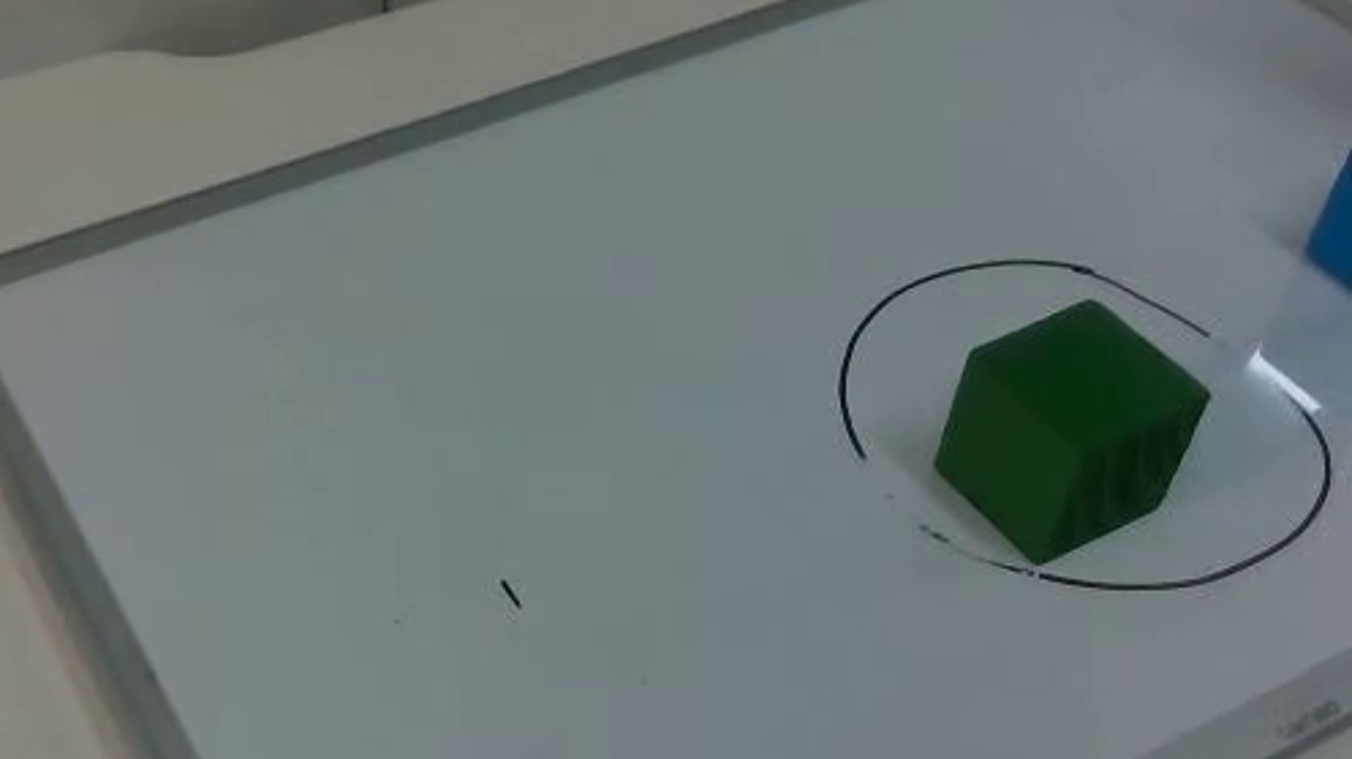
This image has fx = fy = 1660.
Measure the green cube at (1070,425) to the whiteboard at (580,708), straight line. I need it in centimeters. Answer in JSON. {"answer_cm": 16.0}
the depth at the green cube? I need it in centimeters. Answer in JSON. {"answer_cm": 47.6}
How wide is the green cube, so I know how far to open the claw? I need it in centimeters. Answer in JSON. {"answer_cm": 7.5}
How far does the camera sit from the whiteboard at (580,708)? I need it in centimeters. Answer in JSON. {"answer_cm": 47.9}
